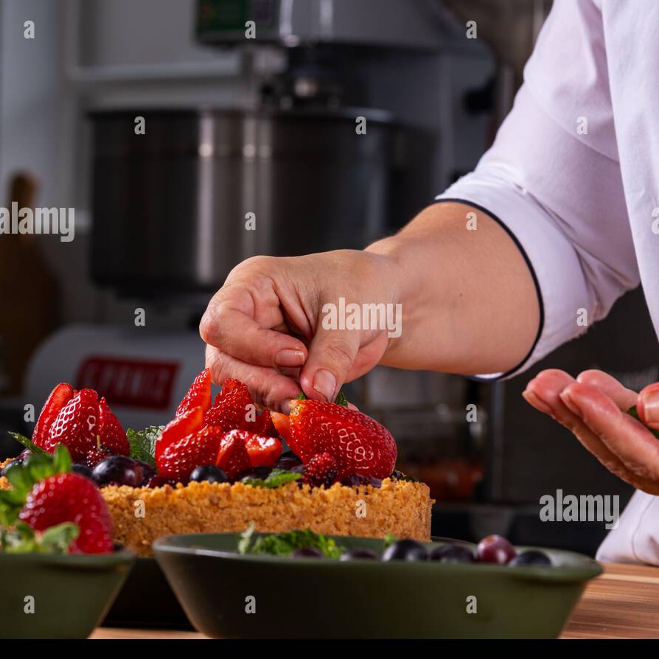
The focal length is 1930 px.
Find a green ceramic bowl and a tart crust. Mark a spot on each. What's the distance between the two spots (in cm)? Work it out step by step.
Green ceramic bowl: pixel (368, 592), depth: about 69.5 cm
Tart crust: pixel (226, 506), depth: about 78.2 cm
Gap across the image: about 6.2 cm
Depth gap = 78.2 - 69.5 = 8.7 cm
Total distance = sqrt(gap across the image^2 + depth gap^2) = sqrt(6.2^2 + 8.7^2) = 10.7 cm
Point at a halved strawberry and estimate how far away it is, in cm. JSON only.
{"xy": [341, 438], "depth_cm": 83.9}
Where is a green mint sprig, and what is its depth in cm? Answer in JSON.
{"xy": [287, 542], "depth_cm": 72.0}
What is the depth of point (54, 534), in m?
0.682
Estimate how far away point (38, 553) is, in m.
0.679
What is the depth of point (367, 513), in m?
0.801
